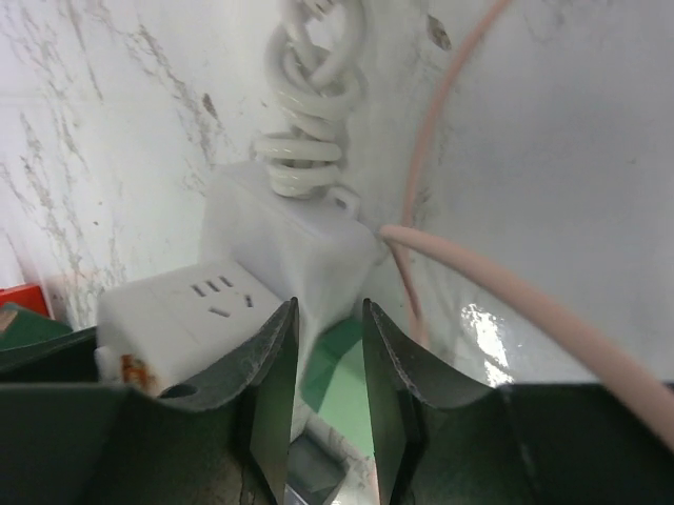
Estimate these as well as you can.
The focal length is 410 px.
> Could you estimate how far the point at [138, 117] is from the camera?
26.1 cm
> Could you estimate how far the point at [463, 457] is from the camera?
4.4 cm
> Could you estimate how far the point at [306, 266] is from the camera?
15.7 cm
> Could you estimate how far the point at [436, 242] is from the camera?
15.3 cm
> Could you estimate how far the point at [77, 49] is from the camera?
28.8 cm
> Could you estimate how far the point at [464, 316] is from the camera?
15.8 cm
